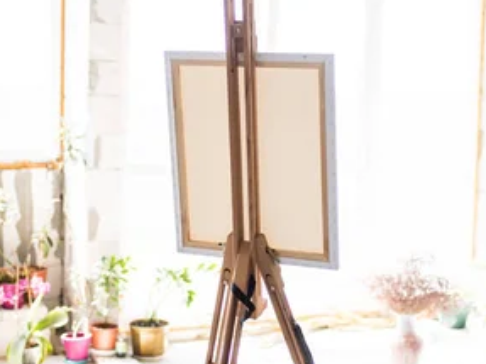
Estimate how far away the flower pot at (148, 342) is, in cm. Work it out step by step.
Endpoints: (148, 320), (148, 359)
Physical span ≈ 21.7 cm
Span in the image = 359 − 320 = 39 px
Focal length ≈ 1030 px
Depth = focal length × physical span ÷ span in the image = 1030 × 21.7 ÷ 39 = 573.1 cm
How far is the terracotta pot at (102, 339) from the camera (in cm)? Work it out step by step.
Endpoints: (104, 322), (104, 352)
Physical span ≈ 17.1 cm
Span in the image = 352 − 322 = 30 px
Depth = focal length × physical span ÷ span in the image = 1030 × 17.1 ÷ 30 = 587.1 cm
